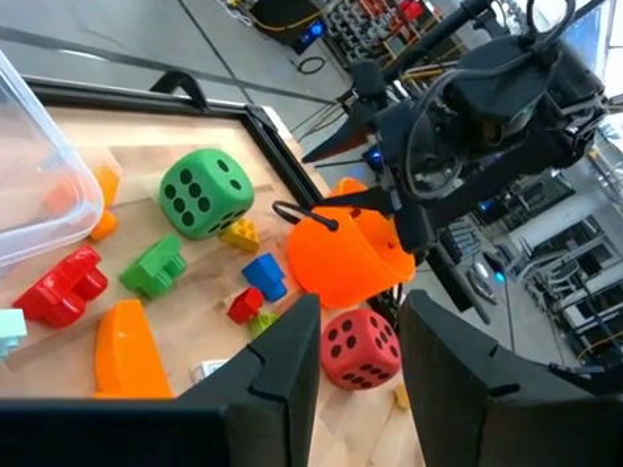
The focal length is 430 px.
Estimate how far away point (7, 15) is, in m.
1.867
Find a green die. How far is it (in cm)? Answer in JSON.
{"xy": [207, 195], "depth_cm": 46.8}
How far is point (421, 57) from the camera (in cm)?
125.9
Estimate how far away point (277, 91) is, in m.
4.056
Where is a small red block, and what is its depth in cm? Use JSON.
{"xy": [245, 308], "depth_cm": 47.5}
